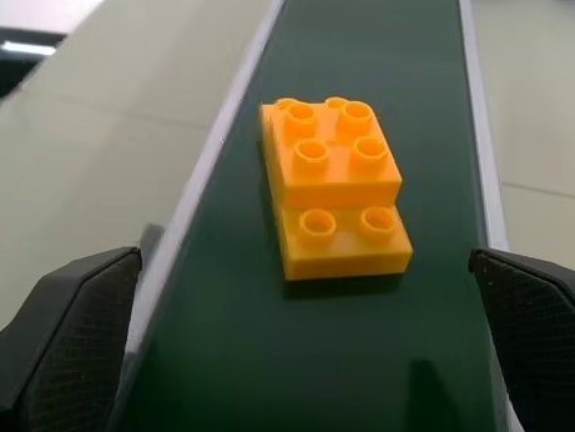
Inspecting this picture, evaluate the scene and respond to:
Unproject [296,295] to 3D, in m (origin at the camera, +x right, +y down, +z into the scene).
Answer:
(0.002, 0.018, 0.113)

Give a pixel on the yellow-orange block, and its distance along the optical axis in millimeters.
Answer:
(333, 182), 116 millimeters

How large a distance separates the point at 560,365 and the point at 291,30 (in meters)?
0.17

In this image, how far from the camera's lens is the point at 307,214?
0.12 m

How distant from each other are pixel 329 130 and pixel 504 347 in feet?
0.22

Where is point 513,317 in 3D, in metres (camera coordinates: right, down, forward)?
(0.040, 0.018, 0.089)

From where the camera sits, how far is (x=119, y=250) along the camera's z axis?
3.77 inches

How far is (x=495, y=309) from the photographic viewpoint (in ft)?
0.32

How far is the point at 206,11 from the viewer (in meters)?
0.35

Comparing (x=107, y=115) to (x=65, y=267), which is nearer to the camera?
(x=65, y=267)

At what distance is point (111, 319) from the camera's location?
8.3 centimetres

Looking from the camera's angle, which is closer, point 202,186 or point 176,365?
point 176,365

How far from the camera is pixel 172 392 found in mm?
92

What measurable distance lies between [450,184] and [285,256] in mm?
61

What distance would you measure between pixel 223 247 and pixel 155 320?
2.7 cm

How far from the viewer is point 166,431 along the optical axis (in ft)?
0.28

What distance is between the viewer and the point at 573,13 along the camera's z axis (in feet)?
1.33

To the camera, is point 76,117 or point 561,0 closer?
point 76,117
